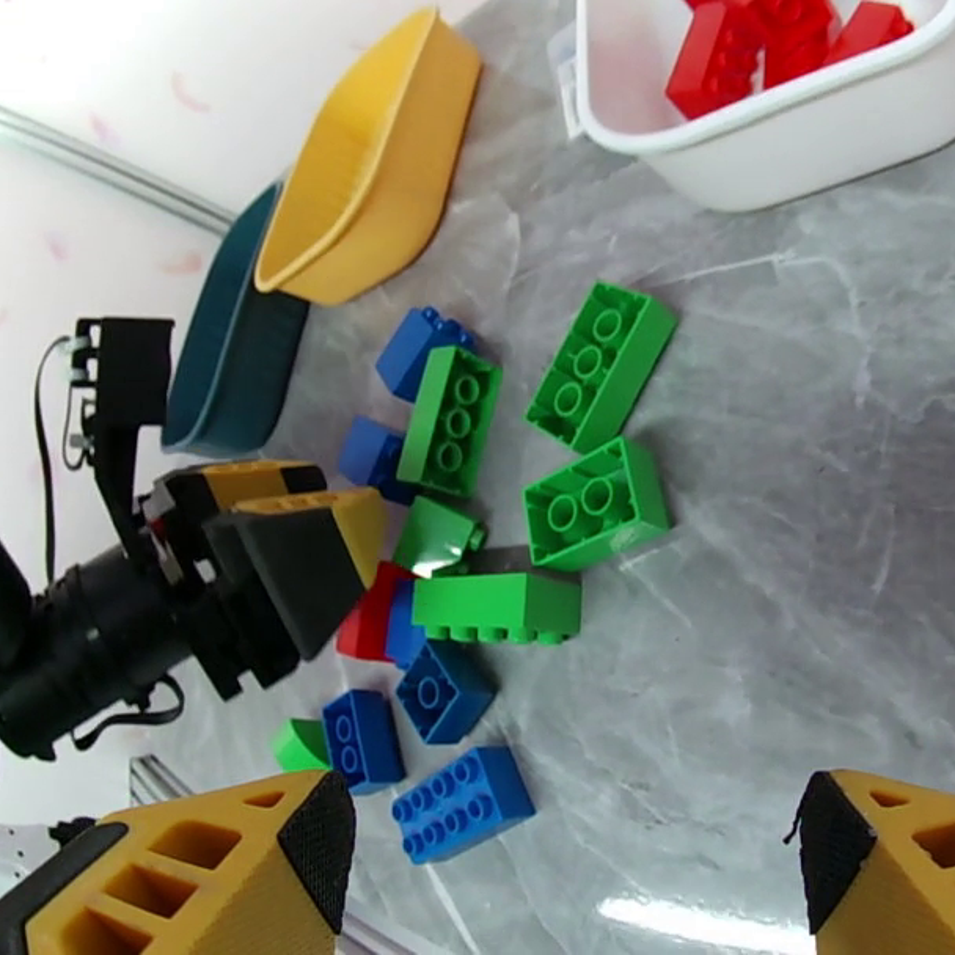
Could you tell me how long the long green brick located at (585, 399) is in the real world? 6.3cm
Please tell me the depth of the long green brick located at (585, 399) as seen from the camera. 24.7cm
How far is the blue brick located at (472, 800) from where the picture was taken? 22.8cm
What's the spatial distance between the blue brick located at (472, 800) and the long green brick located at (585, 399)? 15.8cm
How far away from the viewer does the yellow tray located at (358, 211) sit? 34.7cm
